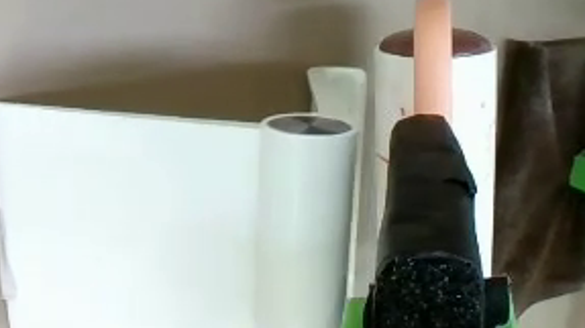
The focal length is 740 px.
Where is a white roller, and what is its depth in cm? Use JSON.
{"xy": [306, 151], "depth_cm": 18.5}
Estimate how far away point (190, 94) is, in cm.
25.6
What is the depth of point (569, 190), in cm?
44.0
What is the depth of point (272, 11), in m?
0.27
